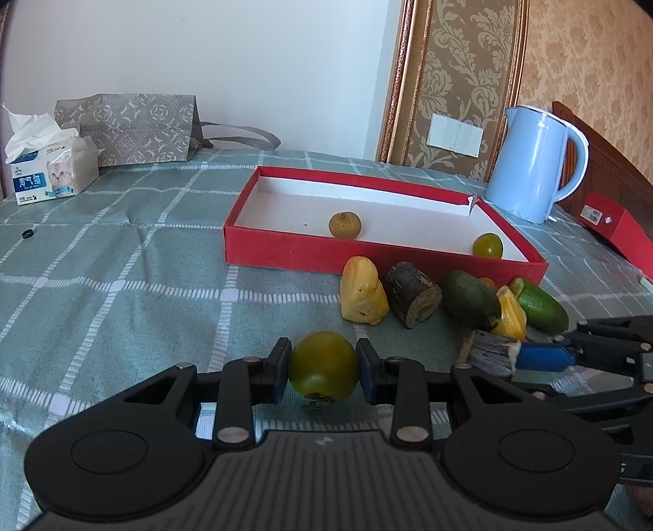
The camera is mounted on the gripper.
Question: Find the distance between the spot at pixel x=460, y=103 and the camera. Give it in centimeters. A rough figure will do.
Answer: Approx. 67 cm.

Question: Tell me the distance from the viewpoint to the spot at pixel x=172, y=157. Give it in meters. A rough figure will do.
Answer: Approx. 0.43 m.

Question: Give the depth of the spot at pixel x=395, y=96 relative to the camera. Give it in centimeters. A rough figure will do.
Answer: Approx. 64 cm.

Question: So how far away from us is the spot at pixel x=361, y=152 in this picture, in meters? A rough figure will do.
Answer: Approx. 0.80 m.

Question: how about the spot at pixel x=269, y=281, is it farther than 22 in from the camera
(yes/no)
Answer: No.

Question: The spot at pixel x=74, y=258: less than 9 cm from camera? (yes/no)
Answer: No.

